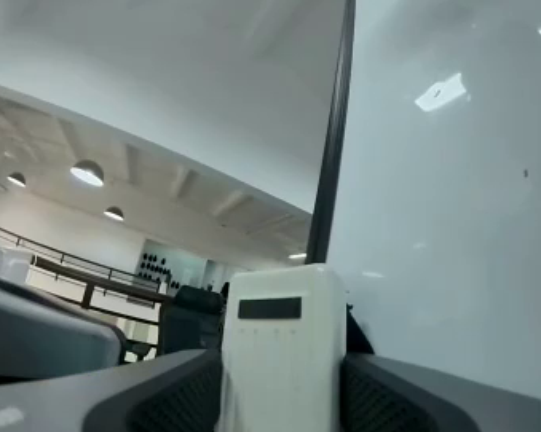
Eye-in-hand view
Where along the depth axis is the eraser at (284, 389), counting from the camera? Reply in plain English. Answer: The depth is 8 centimetres.
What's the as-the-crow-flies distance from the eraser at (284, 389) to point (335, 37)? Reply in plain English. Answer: Best guess: 334 centimetres.
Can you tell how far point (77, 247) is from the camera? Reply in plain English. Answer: Its depth is about 594 centimetres.
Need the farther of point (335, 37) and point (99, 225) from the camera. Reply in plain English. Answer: point (99, 225)
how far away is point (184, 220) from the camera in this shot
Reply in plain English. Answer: Its depth is about 694 centimetres.
